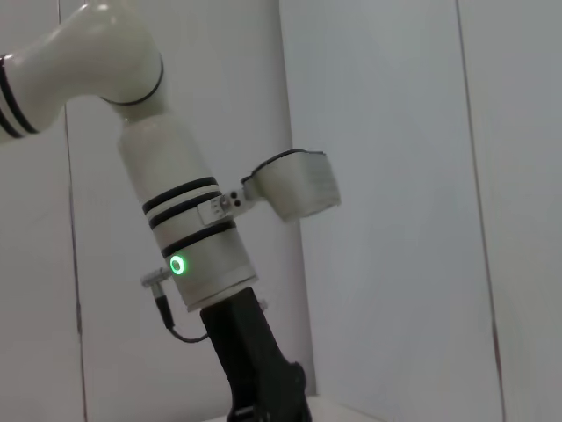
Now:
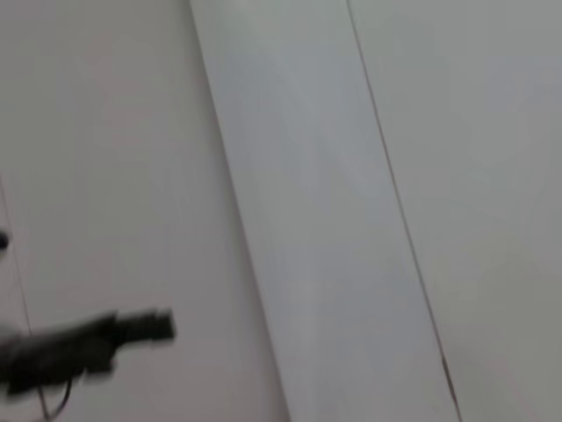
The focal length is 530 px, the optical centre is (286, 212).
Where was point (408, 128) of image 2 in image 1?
[496, 75]
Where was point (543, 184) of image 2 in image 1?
out of view
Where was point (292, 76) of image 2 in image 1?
[371, 14]
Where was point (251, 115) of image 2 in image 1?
[319, 55]
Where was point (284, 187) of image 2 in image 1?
[344, 133]
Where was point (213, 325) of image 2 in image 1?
[254, 266]
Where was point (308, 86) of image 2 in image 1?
[387, 25]
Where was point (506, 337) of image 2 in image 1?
out of view
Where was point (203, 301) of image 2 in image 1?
[247, 240]
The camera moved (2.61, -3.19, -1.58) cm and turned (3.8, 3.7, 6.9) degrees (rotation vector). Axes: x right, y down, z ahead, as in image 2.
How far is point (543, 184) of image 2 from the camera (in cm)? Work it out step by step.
Match in image 1: out of view, so can't triangulate
Depth: about 43.8 cm
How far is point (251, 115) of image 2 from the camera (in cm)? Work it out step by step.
Match in image 1: (319, 55)
Lens distortion: small
With the camera's turn undone = (319, 55) rotated by (-3.8, -3.7, -6.9) degrees = (268, 92)
Shift in y = 92 - 115 = -23 px
Pixels from centre = 92 - 212 = -120 px
Depth = (focal length * move down - pixels from centre * move ahead) / shift = (530 * (-3.19) - (-120) * (-1.58)) / (-23) = (-1690.7 - 189.6) / (-23) = -1880.3 / (-23) = 81.8 cm
